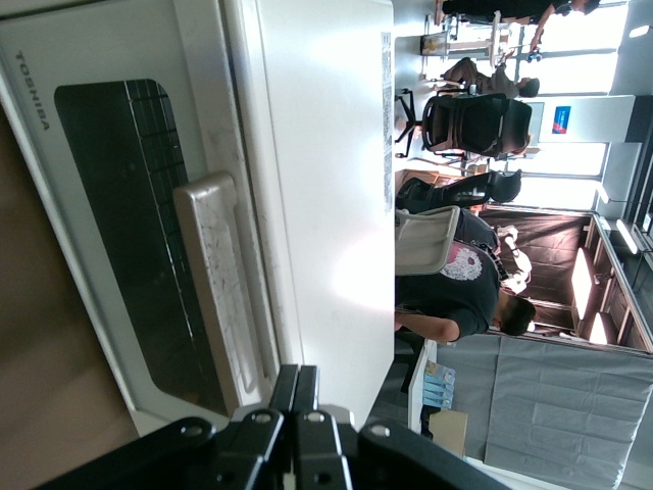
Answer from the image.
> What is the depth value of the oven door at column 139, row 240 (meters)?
0.243 meters
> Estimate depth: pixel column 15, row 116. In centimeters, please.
23.8 centimeters
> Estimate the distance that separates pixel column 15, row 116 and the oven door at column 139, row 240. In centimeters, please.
10.6 centimeters
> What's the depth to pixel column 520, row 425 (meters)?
2.413 meters
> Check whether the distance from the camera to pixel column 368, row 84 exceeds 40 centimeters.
No
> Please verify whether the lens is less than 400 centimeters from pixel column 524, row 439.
Yes
